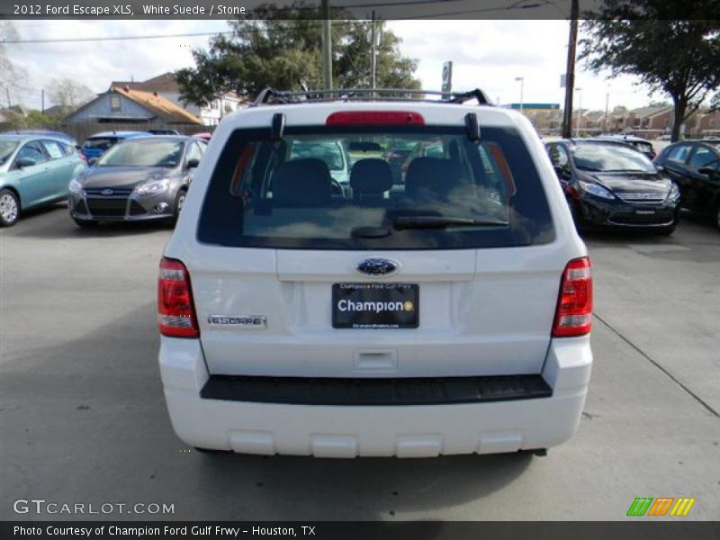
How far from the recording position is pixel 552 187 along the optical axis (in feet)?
8.15

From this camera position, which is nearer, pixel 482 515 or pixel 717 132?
pixel 482 515

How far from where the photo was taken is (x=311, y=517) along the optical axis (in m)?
2.77

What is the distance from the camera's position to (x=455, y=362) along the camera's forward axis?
2.47m

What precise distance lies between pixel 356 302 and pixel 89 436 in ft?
6.86

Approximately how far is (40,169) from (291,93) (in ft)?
31.8

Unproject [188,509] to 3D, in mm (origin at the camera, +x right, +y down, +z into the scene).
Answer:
(-839, 1174, 2799)

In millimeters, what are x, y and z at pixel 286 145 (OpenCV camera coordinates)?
(-336, -572, 2623)

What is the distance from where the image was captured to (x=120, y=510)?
9.19 ft

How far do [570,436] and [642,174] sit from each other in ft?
28.0

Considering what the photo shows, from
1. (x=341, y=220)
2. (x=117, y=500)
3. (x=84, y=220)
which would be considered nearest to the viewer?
(x=341, y=220)

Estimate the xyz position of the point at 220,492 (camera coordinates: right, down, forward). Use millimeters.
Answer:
(-714, 1143, 2936)

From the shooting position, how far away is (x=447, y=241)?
238cm

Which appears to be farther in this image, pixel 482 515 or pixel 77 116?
pixel 77 116

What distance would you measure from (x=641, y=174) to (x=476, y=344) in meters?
8.70

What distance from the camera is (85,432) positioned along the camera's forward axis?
349cm

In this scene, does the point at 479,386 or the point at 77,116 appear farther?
the point at 77,116

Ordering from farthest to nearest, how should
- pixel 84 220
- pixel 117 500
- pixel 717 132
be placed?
1. pixel 717 132
2. pixel 84 220
3. pixel 117 500

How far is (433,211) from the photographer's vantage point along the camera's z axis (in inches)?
96.4

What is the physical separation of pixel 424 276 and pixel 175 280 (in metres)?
1.06

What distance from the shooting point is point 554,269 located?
2.42m

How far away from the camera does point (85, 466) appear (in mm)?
3131

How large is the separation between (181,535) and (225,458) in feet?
1.97
